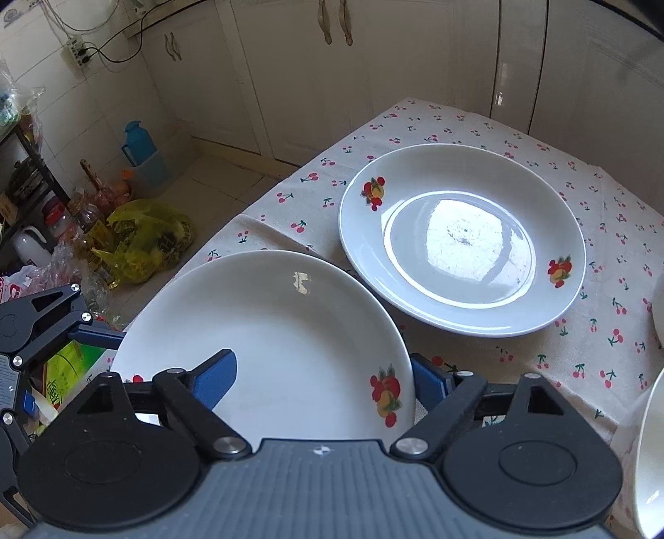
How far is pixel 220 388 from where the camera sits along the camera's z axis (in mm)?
118

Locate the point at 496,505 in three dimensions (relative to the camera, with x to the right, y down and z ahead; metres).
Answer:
(0.030, 0.037, 0.036)

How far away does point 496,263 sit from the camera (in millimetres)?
200

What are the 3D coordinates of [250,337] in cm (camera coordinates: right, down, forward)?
(-4.1, 3.0, 17.2)

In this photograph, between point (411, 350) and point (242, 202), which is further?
point (242, 202)

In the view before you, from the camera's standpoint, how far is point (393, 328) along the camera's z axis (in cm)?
13.3

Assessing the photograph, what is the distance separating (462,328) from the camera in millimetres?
145

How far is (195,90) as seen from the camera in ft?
3.498

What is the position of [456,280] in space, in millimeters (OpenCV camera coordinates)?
(93, -3, 199)

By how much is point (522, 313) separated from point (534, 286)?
3.8cm

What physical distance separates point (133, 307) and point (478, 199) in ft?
3.501

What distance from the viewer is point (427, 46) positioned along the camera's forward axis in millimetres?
462

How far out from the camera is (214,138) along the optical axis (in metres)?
1.285

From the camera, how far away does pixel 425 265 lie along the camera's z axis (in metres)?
0.210

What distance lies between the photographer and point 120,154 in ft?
4.124

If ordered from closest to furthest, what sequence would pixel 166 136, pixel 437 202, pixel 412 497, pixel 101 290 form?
1. pixel 412 497
2. pixel 437 202
3. pixel 101 290
4. pixel 166 136

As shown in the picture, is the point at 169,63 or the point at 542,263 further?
the point at 169,63

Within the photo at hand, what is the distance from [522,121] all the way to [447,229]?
1.553 feet

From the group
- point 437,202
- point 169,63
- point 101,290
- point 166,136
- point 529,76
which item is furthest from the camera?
point 166,136

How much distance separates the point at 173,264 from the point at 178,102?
34.66 inches

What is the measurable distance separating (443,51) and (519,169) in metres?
0.447

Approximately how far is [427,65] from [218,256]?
590mm

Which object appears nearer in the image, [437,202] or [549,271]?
[549,271]
